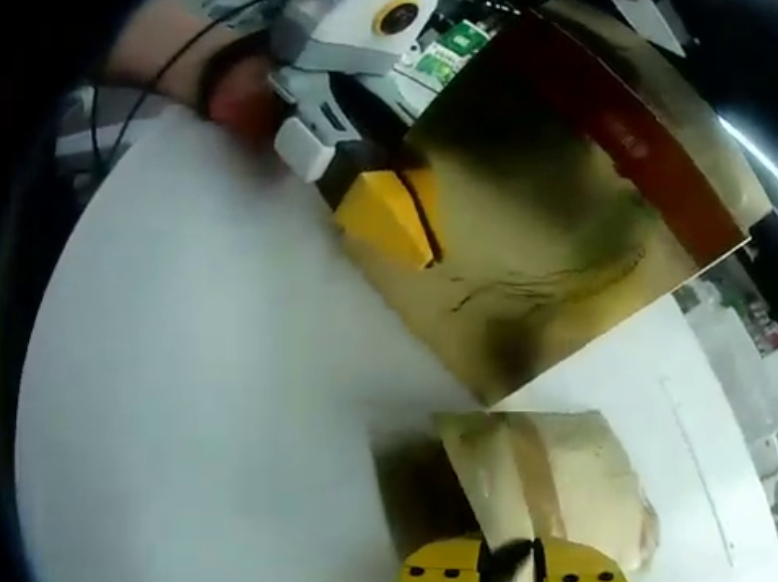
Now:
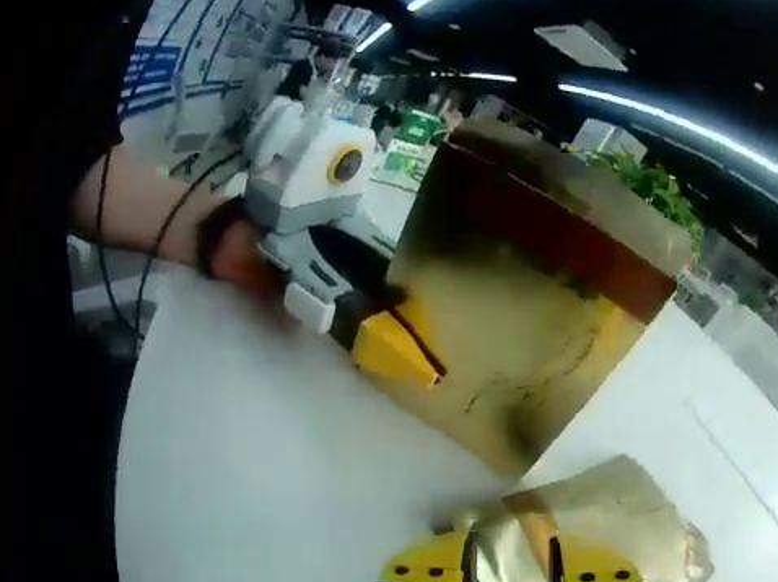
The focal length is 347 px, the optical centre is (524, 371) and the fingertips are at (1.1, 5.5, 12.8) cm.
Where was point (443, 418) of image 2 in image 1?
[422, 314]
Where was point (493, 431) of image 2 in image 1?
[477, 342]
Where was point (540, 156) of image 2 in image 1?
[639, 55]
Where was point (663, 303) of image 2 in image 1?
[723, 252]
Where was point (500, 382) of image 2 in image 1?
[509, 284]
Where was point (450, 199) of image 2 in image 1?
[515, 64]
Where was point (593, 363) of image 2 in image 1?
[625, 291]
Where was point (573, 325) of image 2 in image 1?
[618, 242]
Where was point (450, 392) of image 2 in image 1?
[441, 283]
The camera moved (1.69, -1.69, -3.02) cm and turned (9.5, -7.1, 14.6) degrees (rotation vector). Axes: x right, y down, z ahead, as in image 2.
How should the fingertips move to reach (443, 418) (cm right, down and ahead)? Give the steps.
In image 1: (422, 314)
Lens distortion: too large to triangulate
Depth by eye: about 20.2 cm
Right of the camera = (x - centre x) * depth / focal length = (443 - 524) * 20.2 / 347 = -4.7 cm
Down from the camera = (y - centre y) * depth / focal length = (418 - 371) * 20.2 / 347 = 2.7 cm
From the fingertips = (right, down, depth) - fingertips = (-4.7, 2.7, 20.2) - (1.1, 5.5, 12.8) = (-5.8, -2.8, 7.4) cm
Between the fingers? no
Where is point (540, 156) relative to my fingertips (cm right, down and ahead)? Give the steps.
In image 1: (639, 55)
Lens distortion: too large to triangulate
Depth by eye: about 12.5 cm
Right of the camera: about 0.7 cm
Down from the camera: about -9.0 cm
From the fingertips = (right, down, depth) - fingertips = (0.7, -9.0, 12.5) - (1.1, 5.5, 12.8) = (-0.4, -14.5, -0.3) cm
Between the fingers? no
